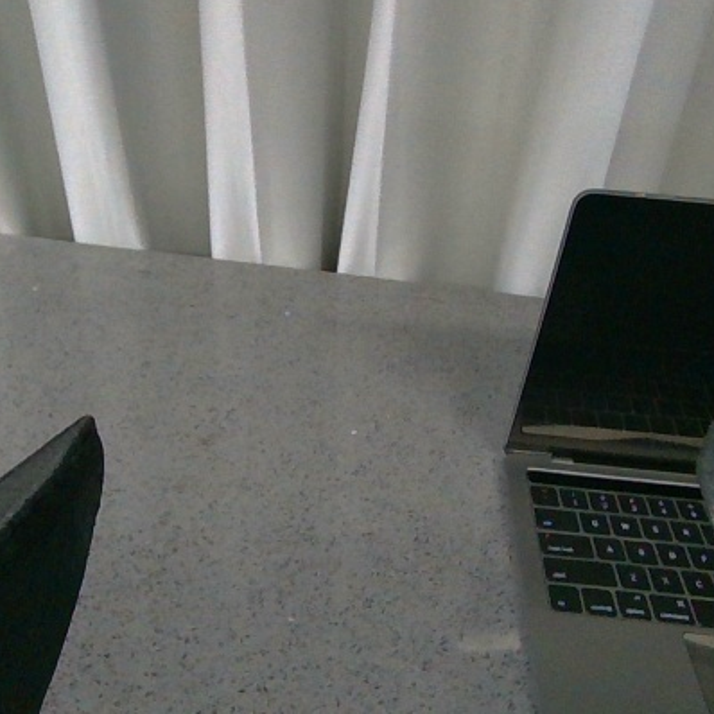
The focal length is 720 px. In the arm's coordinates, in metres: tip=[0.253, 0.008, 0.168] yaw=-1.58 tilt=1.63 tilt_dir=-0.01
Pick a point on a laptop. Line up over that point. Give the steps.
Laptop: pixel (609, 551)
Where the gripper would land: below the picture
Offset right in the picture: about 0.167 m
Offset up in the picture: about 0.229 m
Picture right, in the arm's axes = (cos(yaw), sin(yaw)) = (cos(-1.58), sin(-1.58)) = (-0.009, -1.000)
Picture up, in the arm's axes = (-sin(yaw), cos(yaw)) = (1.000, -0.009)
Move = offset right * picture right + offset up * picture up = 0.167 * (-0.009, -1.000) + 0.229 * (1.000, -0.009) = (0.227, -0.169) m
New position = tip + move = (0.253, 0.008) + (0.227, -0.169) = (0.480, -0.161) m
Distance to move = sqrt(0.227^2 + (-0.169)^2) = 0.283 m
Already lined up (within 0.02 m)? 0.283 >= 0.02, so no
